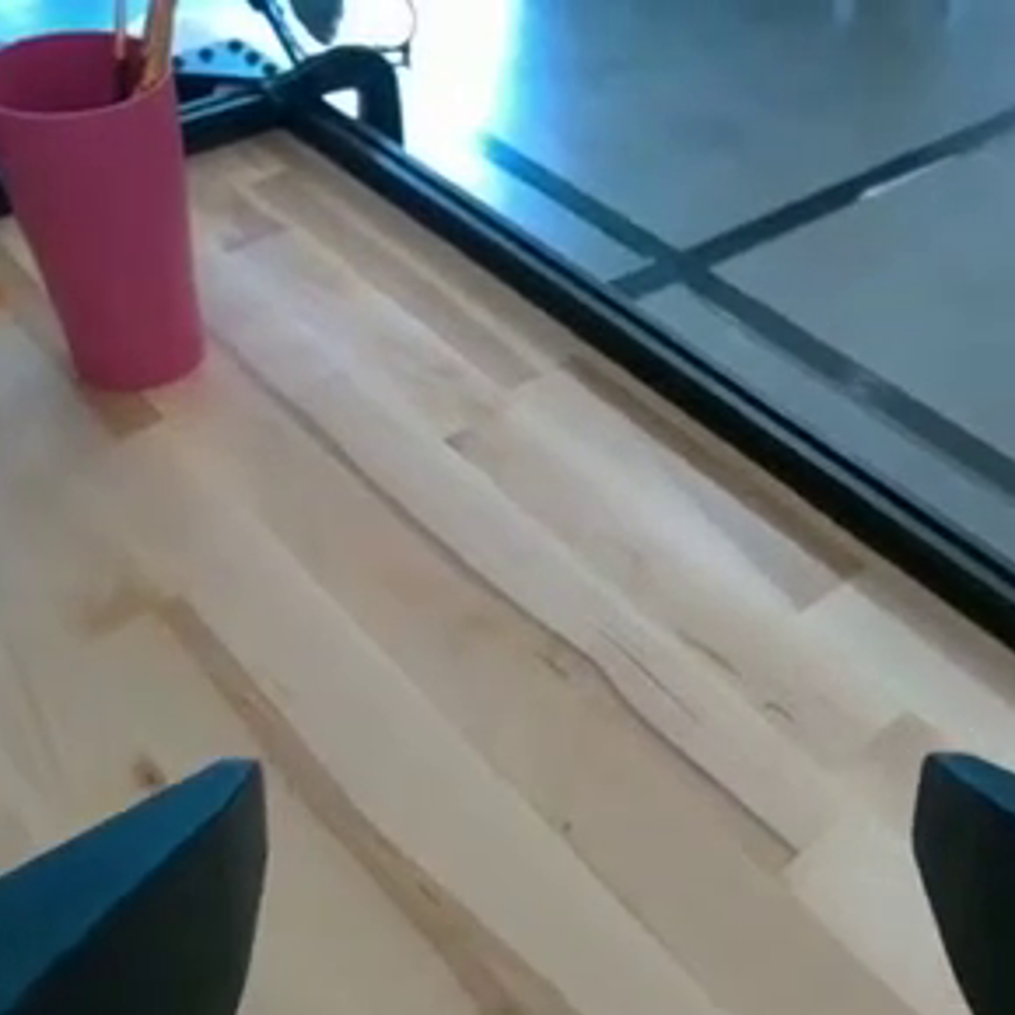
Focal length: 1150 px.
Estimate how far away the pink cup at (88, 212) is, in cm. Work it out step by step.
True span ≈ 6.9 cm
Opposite edges: (27, 237), (183, 176)
Span in pixels = √((183 - 27)² + (237 - 176)²) = 168 px
Depth = focal length × true span / span in pixels = 1150 × 6.9 / 168 = 47.2 cm
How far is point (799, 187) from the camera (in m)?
2.31
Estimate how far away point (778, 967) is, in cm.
33.9
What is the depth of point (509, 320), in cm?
55.0
